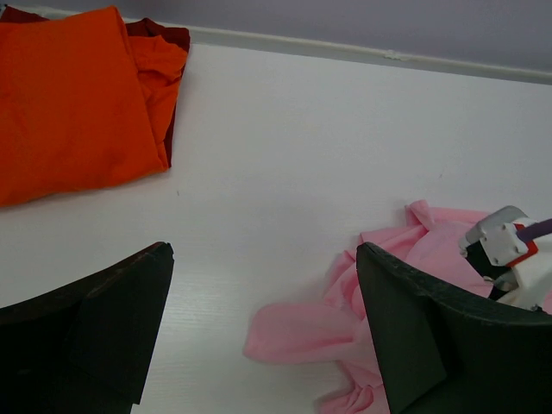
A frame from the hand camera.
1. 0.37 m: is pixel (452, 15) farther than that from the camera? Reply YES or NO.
YES
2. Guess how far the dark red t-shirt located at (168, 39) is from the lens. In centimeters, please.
It's about 45 cm away.
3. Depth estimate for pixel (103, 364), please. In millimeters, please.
91 mm or so.
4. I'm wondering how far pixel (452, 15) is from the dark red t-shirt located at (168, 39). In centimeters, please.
roughly 41 cm
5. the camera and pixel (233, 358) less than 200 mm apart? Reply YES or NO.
NO
